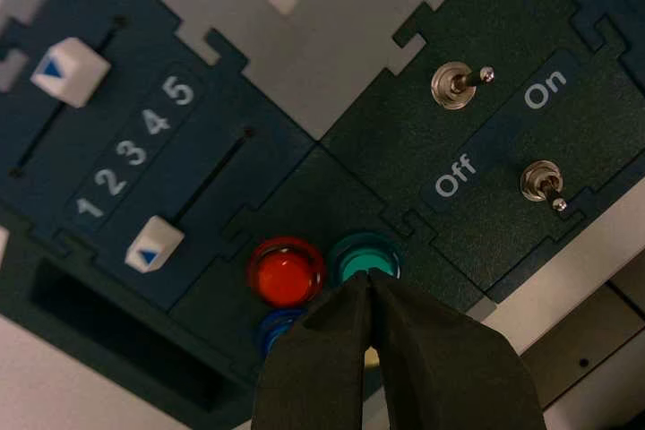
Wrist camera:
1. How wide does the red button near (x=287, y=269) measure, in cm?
About 3.1 cm.
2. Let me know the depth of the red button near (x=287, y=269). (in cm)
About 15.5 cm.
